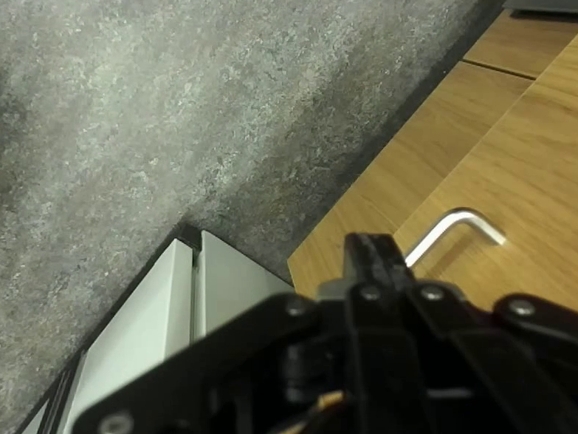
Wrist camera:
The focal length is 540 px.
Tell me how far into the scene pixel (214, 214) sits, measured from the camera. In m, please.
1.066m.
Out of pixel (193, 126) and pixel (138, 406), which one is the farther away?
Pixel (193, 126).
How far back from the lens is pixel (212, 340) (m)?
0.109m.
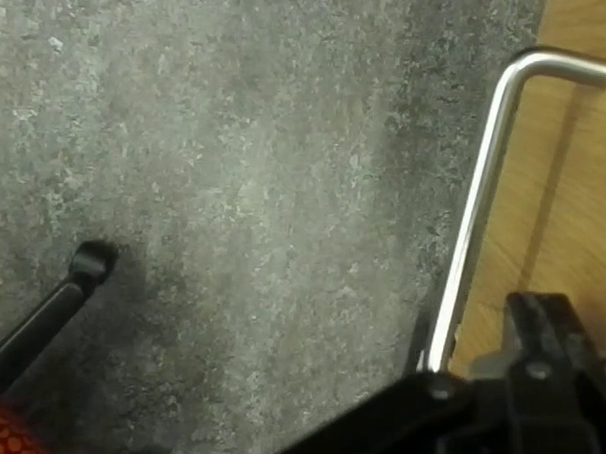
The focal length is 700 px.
Tell me how far into the scene pixel (370, 38) sits, measured from the camera. In m, please.
0.932m.
Out of pixel (285, 420) and pixel (481, 50), which one is the farther away?
Pixel (285, 420).
How far back from the lens is pixel (81, 143) (m)?
0.986m.
